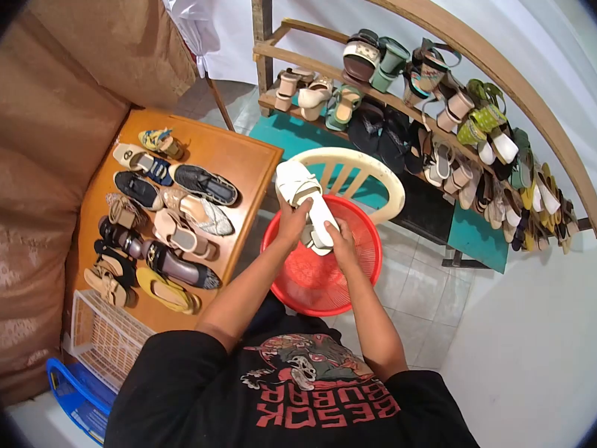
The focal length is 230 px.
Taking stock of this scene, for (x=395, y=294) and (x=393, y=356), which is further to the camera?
(x=395, y=294)

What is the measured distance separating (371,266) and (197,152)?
2.608 ft

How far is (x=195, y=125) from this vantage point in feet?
2.400

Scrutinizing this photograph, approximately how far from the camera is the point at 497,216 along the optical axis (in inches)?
25.39

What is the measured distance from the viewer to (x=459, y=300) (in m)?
1.460

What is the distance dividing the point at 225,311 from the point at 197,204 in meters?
0.405

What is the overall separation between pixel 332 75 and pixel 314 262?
30.13 inches

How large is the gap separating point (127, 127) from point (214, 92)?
1.536 feet

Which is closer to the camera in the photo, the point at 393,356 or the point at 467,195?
the point at 393,356

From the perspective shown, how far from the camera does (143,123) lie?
0.733 metres

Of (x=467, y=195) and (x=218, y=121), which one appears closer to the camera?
(x=467, y=195)

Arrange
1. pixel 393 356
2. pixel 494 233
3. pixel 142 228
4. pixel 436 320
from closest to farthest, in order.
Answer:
pixel 393 356 < pixel 142 228 < pixel 494 233 < pixel 436 320

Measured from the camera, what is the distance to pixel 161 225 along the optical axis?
0.623 meters

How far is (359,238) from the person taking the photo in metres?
1.015

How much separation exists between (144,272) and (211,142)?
0.485 meters

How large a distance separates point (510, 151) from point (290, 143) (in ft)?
2.575

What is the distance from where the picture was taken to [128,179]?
2.110ft

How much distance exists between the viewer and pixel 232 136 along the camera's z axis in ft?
2.379

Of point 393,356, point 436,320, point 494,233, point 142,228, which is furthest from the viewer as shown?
point 436,320

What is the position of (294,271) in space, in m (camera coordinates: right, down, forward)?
(-0.018, 0.209, 1.001)

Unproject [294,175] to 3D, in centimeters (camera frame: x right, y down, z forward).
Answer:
(-1.0, -11.8, 55.2)

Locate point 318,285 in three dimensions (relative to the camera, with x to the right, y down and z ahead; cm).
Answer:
(8.8, 27.6, 100.1)

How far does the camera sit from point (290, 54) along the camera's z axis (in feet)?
1.561
